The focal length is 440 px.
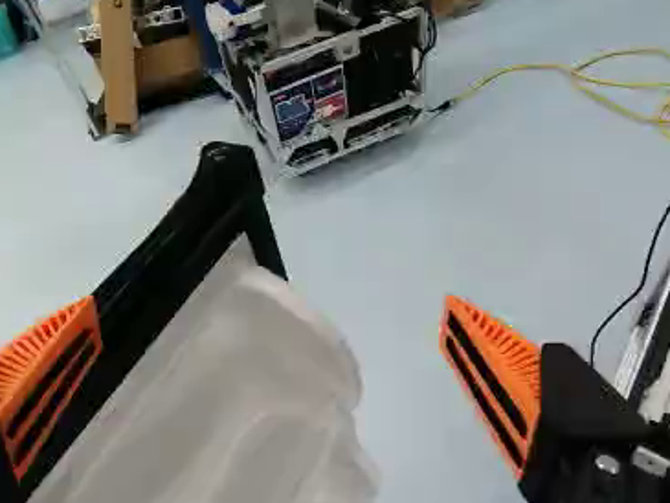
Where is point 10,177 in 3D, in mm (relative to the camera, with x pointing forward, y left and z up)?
(1772, 1474, 331)

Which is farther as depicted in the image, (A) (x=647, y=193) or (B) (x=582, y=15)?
(B) (x=582, y=15)

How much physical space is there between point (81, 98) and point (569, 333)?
7.384 ft

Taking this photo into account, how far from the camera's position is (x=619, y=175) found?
4.436 ft

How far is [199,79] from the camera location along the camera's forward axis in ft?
6.622

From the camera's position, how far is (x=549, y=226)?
49.15 inches

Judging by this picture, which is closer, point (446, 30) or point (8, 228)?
point (8, 228)

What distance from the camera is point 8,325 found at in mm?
1196

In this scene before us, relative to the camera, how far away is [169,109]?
78.61 inches

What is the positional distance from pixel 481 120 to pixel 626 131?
1.363ft

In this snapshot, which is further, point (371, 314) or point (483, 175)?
point (483, 175)

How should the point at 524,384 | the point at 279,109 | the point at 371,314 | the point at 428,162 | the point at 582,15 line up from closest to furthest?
the point at 524,384
the point at 371,314
the point at 279,109
the point at 428,162
the point at 582,15

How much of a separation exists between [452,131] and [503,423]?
1.558 m

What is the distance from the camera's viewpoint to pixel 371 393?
38.47 inches

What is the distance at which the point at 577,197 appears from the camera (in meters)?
1.311

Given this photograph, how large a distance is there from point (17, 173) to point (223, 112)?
3.245 feet

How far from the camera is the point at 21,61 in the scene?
282.6 cm

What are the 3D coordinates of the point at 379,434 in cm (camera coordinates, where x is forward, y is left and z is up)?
(91.4, -8.0, -35.2)

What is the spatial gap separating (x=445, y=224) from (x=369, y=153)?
425 millimetres

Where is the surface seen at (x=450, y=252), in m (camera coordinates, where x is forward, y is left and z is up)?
(1.222, -0.297, 0.002)

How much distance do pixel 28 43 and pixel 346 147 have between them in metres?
3.306

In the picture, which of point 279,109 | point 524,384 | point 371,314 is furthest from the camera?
point 279,109

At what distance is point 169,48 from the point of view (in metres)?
1.845
